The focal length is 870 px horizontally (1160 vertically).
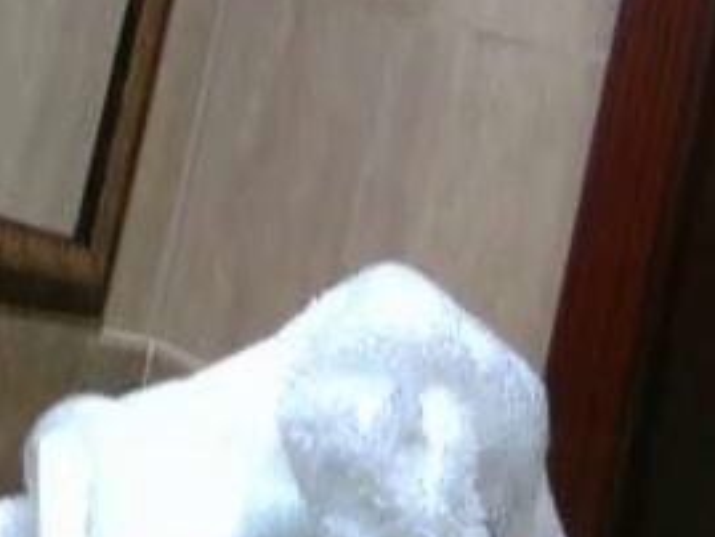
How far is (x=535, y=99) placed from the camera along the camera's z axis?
719mm

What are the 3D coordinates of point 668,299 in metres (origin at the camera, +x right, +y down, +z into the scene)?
(0.253, 0.019, 0.696)

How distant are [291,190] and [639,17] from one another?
0.32 metres

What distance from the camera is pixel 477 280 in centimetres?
71.6

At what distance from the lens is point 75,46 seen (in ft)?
2.95

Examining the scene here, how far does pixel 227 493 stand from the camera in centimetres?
18.9

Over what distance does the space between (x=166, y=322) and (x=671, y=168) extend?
46.9 centimetres

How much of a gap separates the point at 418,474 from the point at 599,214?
1.686ft

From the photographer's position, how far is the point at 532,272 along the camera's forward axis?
0.70m

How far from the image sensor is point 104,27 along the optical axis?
2.835 feet

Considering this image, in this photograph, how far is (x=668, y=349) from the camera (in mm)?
740

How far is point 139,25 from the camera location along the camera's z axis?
0.72m

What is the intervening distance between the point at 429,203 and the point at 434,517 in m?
0.57

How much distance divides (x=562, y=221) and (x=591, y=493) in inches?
6.48

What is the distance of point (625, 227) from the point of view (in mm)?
654

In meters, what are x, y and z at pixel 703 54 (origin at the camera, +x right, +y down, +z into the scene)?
(0.266, -0.123, 0.657)

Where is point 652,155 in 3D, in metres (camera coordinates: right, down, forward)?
(0.225, -0.064, 0.653)

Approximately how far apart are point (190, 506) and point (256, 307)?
61.2cm
